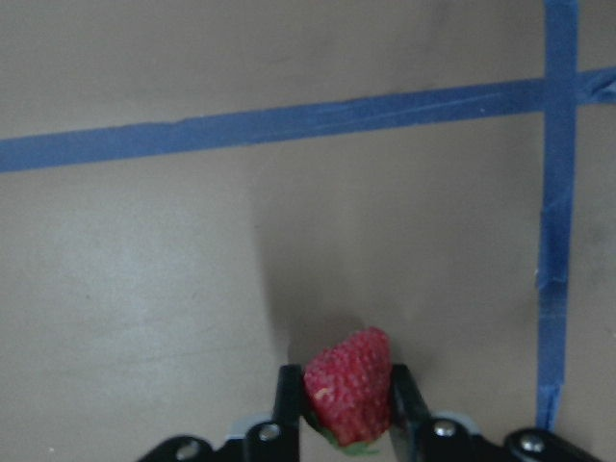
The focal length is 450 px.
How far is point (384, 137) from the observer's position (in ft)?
0.458

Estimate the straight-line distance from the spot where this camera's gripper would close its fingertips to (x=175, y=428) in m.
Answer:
0.062

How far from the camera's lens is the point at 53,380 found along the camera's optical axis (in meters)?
0.156

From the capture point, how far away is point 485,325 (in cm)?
15.5

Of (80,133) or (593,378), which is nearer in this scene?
(80,133)

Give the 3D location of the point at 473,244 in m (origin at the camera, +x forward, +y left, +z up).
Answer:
(0.148, -0.054, -0.004)

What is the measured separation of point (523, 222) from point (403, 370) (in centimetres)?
6.3

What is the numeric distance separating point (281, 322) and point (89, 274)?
66 millimetres

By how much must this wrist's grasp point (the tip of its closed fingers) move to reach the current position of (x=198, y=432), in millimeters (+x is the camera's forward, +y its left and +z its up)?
(2, 52, -15)

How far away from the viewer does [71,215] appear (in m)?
0.143

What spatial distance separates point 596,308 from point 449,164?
0.074 meters

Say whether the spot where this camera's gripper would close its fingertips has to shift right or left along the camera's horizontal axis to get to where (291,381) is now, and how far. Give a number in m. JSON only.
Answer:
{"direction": "left", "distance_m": 0.018}

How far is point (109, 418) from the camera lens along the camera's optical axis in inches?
6.29

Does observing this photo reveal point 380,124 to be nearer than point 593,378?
Yes

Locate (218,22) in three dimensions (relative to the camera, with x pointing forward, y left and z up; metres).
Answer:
(0.131, 0.027, 0.062)

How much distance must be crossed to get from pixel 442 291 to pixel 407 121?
0.190ft

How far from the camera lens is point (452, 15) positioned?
0.132 m

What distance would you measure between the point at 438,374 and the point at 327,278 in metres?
0.054

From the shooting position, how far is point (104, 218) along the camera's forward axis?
0.143 meters

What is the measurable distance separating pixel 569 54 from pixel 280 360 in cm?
13.5

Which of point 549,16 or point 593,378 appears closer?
point 549,16

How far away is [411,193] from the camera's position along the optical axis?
0.144m

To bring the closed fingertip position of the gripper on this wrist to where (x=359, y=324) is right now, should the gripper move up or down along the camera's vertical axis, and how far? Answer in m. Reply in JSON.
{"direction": "up", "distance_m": 0.026}

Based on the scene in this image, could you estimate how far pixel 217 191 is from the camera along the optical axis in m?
0.142

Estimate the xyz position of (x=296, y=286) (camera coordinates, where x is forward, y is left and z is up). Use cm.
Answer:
(15.0, 0.4, -1.8)
